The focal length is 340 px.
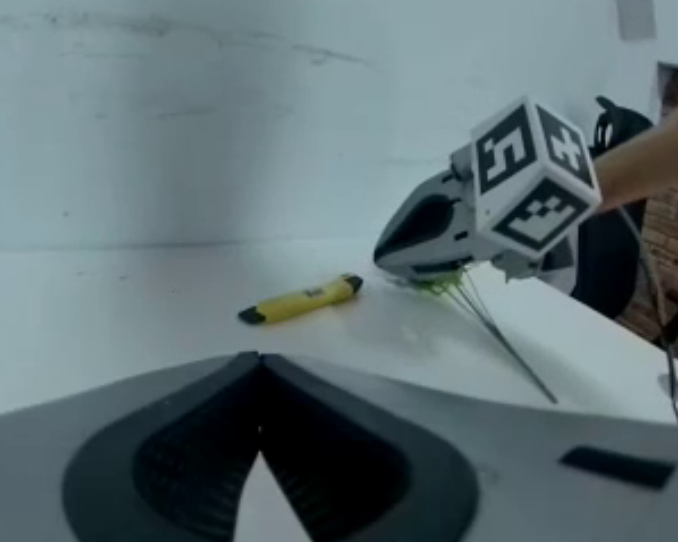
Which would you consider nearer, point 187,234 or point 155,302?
point 155,302

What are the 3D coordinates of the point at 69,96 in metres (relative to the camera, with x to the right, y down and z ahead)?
(-0.300, -0.186, 0.273)

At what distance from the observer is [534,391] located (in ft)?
1.180

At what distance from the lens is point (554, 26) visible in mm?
726

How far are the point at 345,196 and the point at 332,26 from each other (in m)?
0.273

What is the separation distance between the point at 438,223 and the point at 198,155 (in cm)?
30.2

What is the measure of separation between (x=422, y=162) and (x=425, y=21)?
25.7cm

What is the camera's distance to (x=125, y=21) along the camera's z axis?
0.869 feet

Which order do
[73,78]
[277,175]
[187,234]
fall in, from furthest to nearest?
[277,175], [187,234], [73,78]

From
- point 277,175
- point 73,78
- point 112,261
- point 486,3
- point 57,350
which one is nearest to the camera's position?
point 57,350

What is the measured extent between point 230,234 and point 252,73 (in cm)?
23.3

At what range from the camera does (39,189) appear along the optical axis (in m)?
0.303

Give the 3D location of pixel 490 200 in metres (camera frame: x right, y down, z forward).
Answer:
(0.105, -0.044, 0.230)

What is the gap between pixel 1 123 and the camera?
241 millimetres

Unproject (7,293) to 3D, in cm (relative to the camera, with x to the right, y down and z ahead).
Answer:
(-34.0, 4.6, 26.4)

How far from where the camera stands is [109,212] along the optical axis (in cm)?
36.7

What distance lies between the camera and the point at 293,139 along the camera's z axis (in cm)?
46.4

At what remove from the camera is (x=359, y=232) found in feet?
2.061

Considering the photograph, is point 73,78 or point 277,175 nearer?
point 73,78

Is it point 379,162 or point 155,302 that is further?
point 379,162

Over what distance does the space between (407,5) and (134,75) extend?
0.442 meters

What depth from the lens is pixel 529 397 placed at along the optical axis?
13.79 inches

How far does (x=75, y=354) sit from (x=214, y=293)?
164 millimetres
